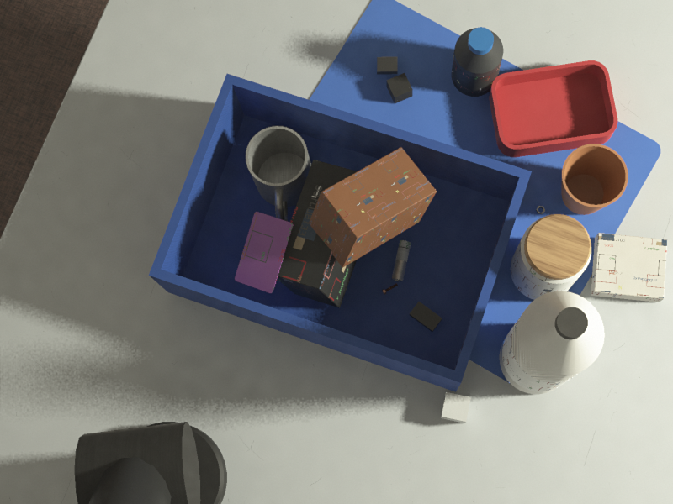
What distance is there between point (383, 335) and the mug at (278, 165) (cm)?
25 centimetres
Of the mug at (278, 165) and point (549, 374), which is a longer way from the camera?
the mug at (278, 165)
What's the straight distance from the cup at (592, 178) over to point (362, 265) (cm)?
31 centimetres
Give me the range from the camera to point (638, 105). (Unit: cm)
151 centimetres
